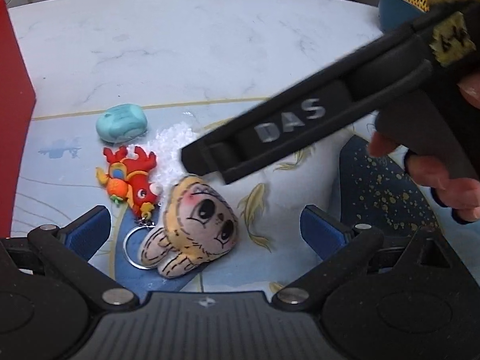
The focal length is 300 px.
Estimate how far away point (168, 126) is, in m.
0.242
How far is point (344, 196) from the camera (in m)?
0.201
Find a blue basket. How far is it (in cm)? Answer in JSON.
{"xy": [397, 2], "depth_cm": 35.0}
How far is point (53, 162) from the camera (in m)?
0.209
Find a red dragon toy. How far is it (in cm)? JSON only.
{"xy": [129, 178], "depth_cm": 18.6}
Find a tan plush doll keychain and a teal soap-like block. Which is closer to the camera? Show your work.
Tan plush doll keychain: pixel (197, 226), depth ≈ 14.7 cm
Teal soap-like block: pixel (121, 122), depth ≈ 21.4 cm
Comparison: 14.7 < 21.4
Closer to the camera: tan plush doll keychain
